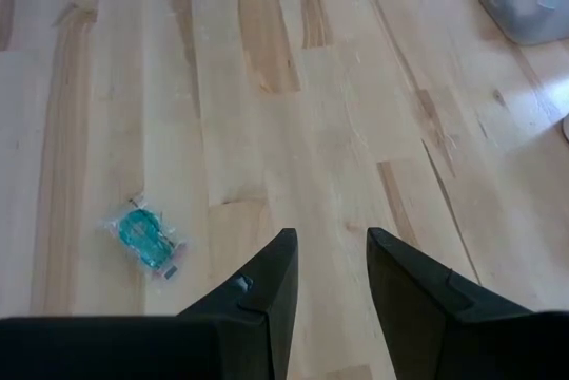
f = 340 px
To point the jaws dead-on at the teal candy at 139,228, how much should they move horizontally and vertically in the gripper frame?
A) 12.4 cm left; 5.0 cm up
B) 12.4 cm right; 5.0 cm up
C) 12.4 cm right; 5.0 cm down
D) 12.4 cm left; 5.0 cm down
D

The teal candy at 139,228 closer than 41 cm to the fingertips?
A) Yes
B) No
A

